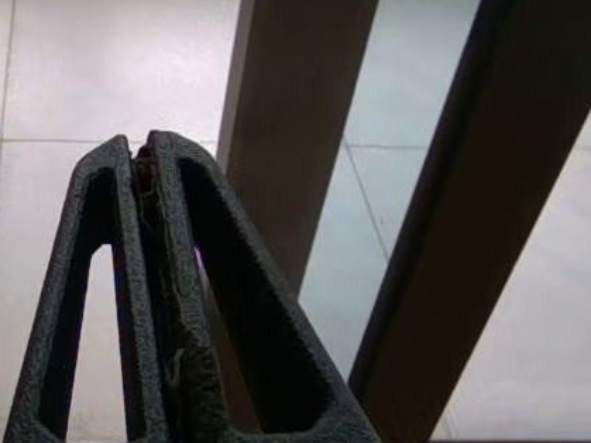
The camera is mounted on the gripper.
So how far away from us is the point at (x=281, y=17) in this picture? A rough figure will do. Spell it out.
sixty-one centimetres
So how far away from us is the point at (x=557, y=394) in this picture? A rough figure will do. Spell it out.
one hundred thirty-six centimetres
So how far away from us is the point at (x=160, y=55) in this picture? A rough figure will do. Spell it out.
one hundred seventy-three centimetres
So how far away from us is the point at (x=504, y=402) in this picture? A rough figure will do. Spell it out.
one hundred thirty-one centimetres
